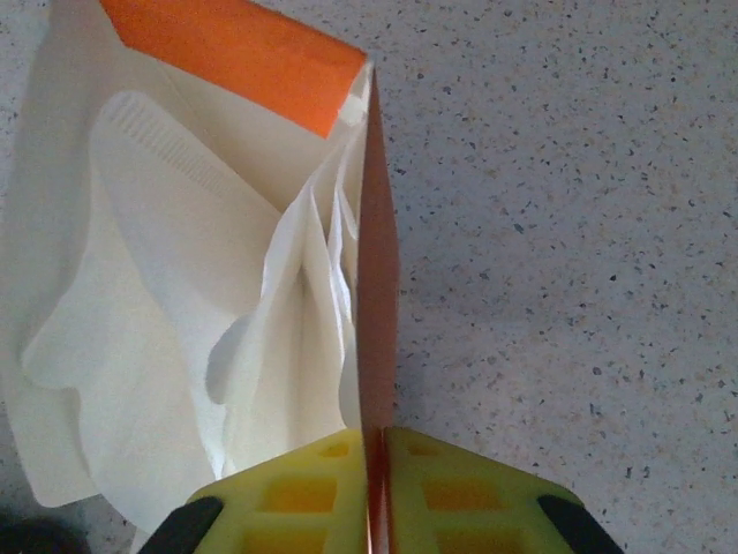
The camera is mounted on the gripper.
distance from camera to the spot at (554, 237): 19.5 centimeters
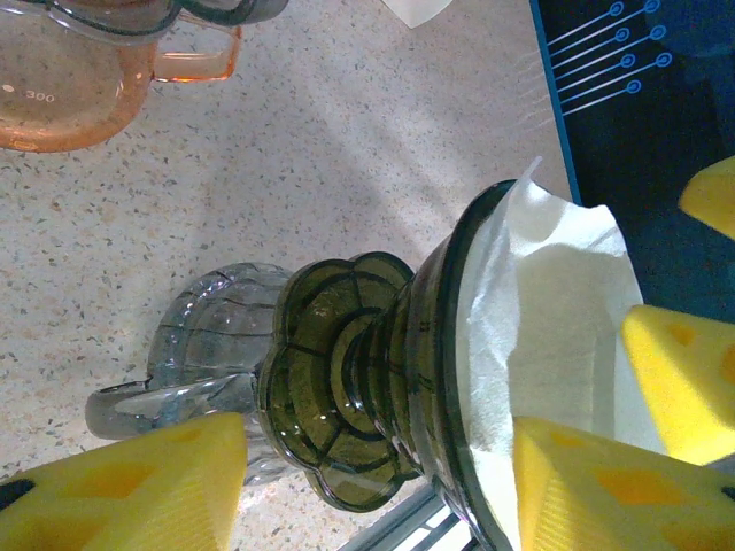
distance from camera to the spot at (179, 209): 23.2 centimeters
